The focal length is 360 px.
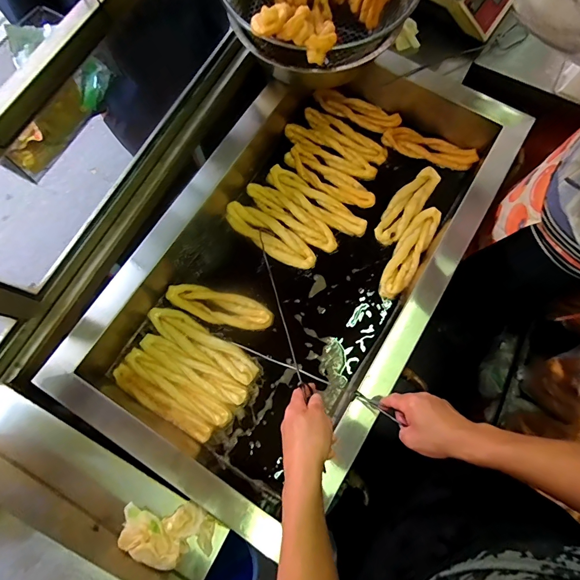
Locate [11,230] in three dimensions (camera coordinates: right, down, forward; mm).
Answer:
(-1648, -350, 2152)

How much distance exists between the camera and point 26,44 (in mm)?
607

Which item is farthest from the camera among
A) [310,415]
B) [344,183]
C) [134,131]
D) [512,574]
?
[134,131]

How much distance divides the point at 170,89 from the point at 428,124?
2.242 feet

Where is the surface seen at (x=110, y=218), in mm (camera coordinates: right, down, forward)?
(-393, -157, 798)

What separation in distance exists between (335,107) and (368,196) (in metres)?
0.27

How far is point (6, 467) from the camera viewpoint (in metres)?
0.65

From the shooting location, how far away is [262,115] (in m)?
0.93

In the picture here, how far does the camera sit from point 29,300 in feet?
2.35

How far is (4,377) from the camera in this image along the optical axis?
0.73 meters

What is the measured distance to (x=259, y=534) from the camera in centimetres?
62.7

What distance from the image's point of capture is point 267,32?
58.0 centimetres

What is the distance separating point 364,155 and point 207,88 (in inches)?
16.26

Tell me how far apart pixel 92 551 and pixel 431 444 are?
21.17 inches

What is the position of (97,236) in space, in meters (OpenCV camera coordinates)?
(-0.415, -0.116, 0.784)

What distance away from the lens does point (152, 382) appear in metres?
0.77

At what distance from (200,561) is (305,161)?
86.0 centimetres

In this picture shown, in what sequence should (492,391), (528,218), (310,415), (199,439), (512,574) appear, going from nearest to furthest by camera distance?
(512,574)
(310,415)
(528,218)
(199,439)
(492,391)

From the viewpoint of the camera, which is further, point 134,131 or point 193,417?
point 134,131

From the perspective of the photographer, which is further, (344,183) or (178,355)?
(344,183)

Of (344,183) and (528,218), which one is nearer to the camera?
(528,218)

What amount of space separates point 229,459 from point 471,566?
0.50 m

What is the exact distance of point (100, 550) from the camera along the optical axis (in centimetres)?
57.6
